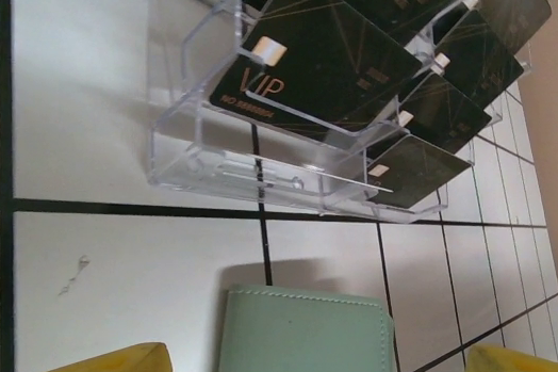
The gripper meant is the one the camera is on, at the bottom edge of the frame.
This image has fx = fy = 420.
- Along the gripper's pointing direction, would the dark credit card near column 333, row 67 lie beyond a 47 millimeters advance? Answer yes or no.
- Yes.
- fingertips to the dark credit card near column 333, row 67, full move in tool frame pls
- Right 6 millimeters, then up 49 millimeters, then forward 104 millimeters.
